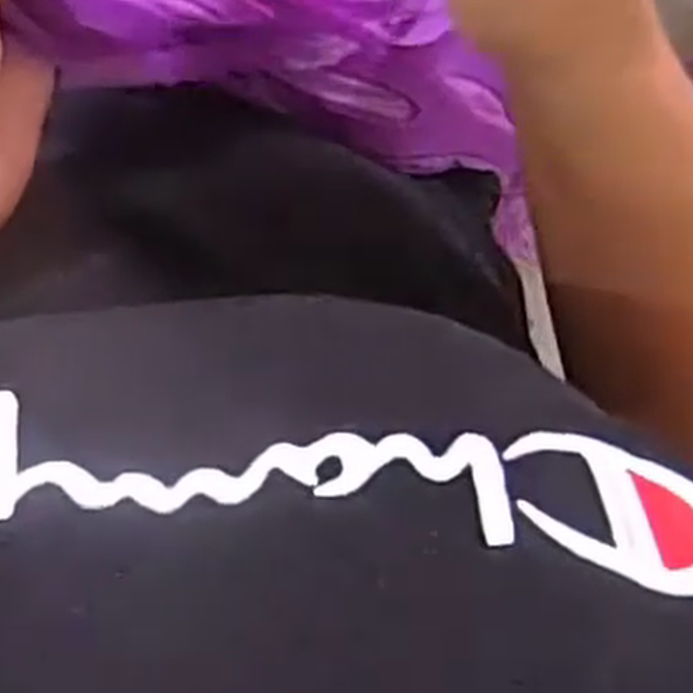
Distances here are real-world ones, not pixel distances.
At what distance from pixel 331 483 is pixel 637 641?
6.2 cm

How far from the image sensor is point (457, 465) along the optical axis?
0.760 ft

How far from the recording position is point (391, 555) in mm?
217

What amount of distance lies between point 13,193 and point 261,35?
4.49 inches

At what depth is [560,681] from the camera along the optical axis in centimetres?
21.3

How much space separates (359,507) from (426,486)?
15mm

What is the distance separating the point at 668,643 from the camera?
0.732ft

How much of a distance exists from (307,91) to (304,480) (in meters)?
0.206

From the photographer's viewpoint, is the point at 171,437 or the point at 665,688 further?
the point at 171,437

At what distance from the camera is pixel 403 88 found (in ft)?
1.338

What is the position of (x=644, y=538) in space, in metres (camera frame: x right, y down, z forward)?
(0.058, 0.037, 0.234)

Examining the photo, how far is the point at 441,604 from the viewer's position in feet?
0.708

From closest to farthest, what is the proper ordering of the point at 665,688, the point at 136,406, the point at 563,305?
the point at 665,688 < the point at 136,406 < the point at 563,305

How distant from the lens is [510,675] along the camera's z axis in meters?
0.213

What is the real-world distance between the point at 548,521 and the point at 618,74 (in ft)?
0.452

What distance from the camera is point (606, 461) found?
0.246 metres

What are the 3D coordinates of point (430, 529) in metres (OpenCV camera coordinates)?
(0.015, 0.034, 0.220)

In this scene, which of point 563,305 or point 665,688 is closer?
point 665,688

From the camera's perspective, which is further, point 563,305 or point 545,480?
point 563,305

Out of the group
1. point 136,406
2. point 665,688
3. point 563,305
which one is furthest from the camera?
point 563,305

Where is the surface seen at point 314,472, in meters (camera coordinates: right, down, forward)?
(-0.007, 0.024, 0.222)

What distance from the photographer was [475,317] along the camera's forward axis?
38.4cm
